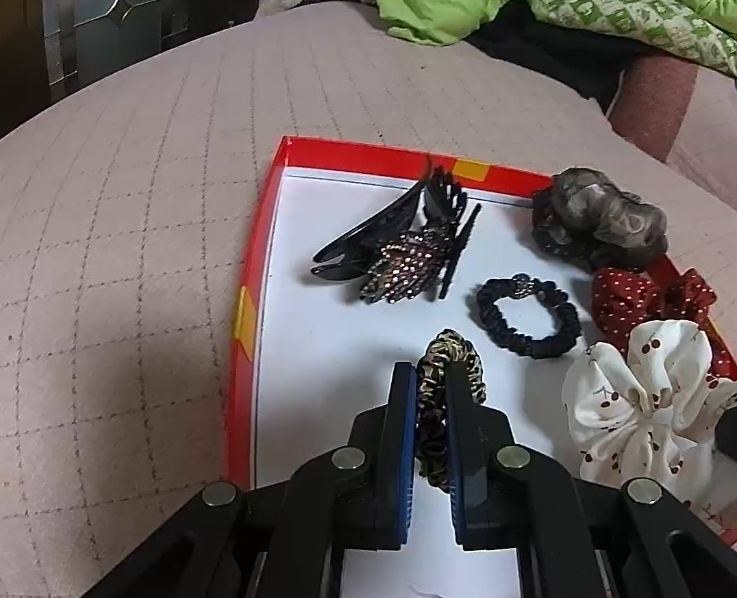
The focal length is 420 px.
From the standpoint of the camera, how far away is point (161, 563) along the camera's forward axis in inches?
2.19

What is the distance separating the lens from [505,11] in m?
0.52

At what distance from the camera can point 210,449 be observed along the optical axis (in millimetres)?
146

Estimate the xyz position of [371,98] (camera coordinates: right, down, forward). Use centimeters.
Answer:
(-0.1, -19.0, 37.2)

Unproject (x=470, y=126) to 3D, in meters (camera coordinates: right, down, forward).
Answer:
(0.095, -0.165, 0.372)

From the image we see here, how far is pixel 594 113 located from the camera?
0.51 m

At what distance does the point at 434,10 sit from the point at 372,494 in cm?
58.0

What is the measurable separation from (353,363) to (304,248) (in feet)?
0.24

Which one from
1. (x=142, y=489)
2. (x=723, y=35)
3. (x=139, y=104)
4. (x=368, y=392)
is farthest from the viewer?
(x=723, y=35)

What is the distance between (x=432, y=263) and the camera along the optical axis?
19.1 centimetres

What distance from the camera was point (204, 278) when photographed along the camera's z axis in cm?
19.7

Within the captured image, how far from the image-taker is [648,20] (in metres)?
0.41

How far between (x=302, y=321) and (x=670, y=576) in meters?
0.17

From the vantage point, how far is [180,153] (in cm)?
25.9

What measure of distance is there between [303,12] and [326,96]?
0.31 meters

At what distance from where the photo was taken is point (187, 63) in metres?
0.37

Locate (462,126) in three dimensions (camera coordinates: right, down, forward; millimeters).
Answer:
(86, -163, 369)

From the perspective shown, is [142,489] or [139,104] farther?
[139,104]

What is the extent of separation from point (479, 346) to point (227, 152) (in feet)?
0.68

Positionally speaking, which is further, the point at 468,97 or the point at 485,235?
the point at 468,97

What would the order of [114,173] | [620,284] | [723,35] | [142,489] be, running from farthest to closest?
[723,35], [114,173], [620,284], [142,489]

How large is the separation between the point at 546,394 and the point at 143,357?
0.18m

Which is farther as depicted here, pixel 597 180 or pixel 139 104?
pixel 139 104
